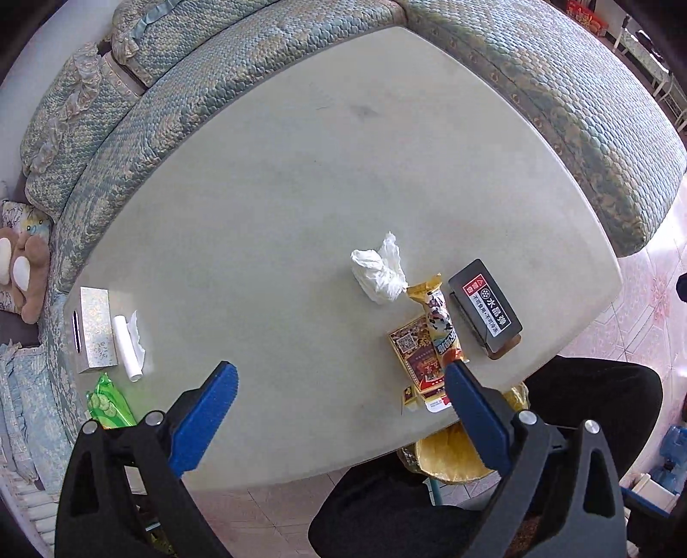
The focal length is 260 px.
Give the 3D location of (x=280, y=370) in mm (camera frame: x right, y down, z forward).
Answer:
(-80, 110, 336)

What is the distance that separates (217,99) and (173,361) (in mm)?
706

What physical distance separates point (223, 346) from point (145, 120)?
915 millimetres

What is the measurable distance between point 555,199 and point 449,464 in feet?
1.84

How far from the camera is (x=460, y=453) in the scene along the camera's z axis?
487 millimetres

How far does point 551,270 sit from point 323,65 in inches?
20.87

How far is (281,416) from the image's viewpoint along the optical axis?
12.99 inches

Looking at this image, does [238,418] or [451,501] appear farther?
[451,501]

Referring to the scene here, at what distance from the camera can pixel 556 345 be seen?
0.26m

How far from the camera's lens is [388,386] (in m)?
0.30

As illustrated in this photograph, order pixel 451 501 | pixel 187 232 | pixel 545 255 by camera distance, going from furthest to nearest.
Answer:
pixel 451 501
pixel 187 232
pixel 545 255

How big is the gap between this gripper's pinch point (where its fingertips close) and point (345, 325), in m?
0.19

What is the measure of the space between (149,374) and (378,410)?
17.05 inches

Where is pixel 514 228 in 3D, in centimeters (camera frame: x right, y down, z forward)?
(22.7, -7.8, 28.3)

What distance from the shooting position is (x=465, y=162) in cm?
30.5

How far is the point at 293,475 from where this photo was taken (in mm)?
318

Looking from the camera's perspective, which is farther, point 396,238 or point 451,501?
point 451,501

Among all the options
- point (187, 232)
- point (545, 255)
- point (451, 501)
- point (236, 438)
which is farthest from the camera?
point (451, 501)

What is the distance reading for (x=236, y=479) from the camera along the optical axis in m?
0.34

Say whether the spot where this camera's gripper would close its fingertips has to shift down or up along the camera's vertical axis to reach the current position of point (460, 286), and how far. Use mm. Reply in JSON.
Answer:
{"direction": "up", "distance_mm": 38}

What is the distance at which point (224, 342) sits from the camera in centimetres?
36.0

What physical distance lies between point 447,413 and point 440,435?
37.0cm

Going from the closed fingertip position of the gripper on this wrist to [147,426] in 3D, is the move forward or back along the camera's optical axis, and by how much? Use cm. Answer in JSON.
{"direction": "back", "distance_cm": 7.1}

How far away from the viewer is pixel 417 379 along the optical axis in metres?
0.28

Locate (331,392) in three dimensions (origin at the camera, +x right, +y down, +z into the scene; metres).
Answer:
(-0.011, 0.132, 0.318)

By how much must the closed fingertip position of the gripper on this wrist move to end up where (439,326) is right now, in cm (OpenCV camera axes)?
(10.2, 0.4, 12.6)
